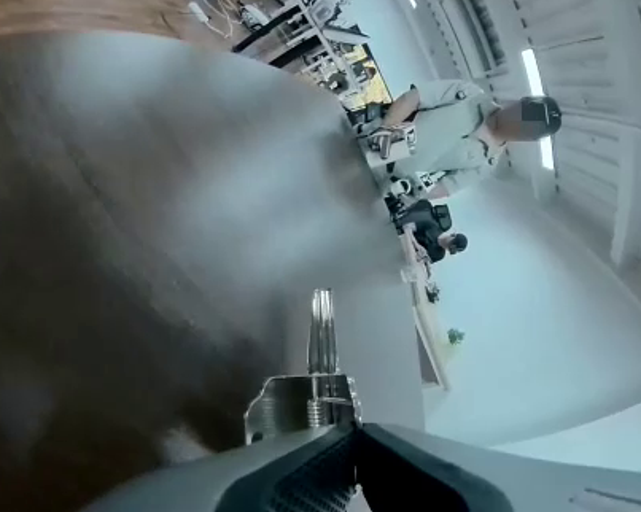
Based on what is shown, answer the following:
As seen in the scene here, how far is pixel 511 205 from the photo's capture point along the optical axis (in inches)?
120.01

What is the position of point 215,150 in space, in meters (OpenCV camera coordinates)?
(-0.087, -0.089, 0.195)

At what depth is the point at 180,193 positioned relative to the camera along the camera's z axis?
15.1 centimetres

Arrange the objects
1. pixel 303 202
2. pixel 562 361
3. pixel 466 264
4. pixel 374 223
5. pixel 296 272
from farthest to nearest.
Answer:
pixel 466 264 > pixel 562 361 > pixel 374 223 > pixel 303 202 > pixel 296 272

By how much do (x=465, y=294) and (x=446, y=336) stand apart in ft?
2.30

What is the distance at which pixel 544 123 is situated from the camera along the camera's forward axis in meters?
0.69

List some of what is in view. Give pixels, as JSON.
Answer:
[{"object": "clip", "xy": [312, 377]}]

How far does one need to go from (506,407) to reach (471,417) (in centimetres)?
27.5

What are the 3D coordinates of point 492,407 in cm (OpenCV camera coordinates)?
(125.4, 107.8, 126.2)

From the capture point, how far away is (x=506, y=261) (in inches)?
91.44

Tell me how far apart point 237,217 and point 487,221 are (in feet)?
12.54

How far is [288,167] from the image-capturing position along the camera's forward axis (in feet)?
1.01

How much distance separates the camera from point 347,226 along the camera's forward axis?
1.476ft

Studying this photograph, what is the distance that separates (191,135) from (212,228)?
7.7 centimetres

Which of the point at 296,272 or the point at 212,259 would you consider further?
the point at 296,272

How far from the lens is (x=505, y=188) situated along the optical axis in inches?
138.80

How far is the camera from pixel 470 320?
6.594 feet

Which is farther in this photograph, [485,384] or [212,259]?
[485,384]
